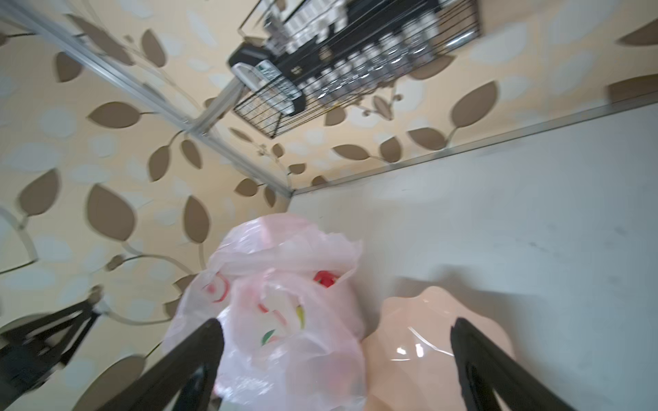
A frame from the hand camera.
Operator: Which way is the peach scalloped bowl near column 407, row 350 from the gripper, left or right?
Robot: Right.
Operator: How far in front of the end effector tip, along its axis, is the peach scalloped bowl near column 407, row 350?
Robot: Approx. 0.193 metres.
